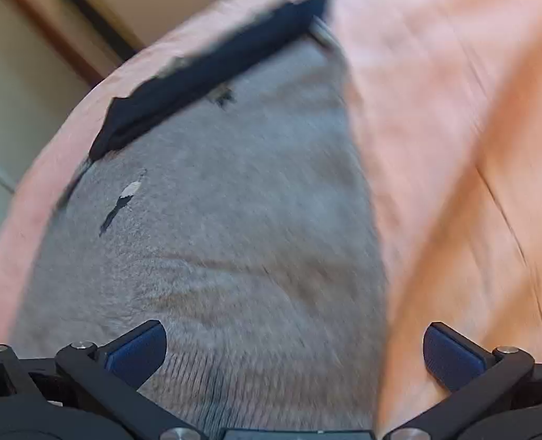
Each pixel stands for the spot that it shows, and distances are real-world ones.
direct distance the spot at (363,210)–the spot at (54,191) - 56 cm
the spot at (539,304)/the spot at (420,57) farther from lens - The spot at (420,57)
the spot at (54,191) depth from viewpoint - 58 cm
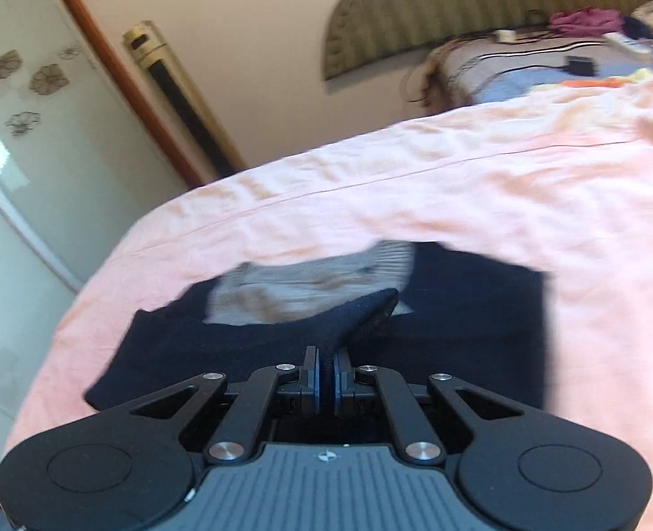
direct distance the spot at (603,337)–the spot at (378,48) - 108 cm
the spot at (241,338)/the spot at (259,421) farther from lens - The spot at (241,338)
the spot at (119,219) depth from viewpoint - 103 cm
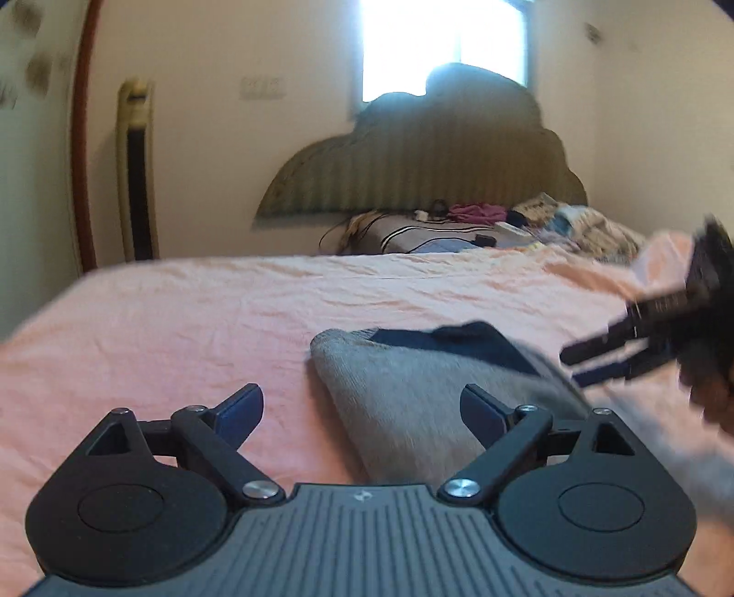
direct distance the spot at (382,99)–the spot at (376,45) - 28 cm
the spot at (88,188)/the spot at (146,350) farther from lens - The spot at (88,188)
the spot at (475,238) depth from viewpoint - 103 cm
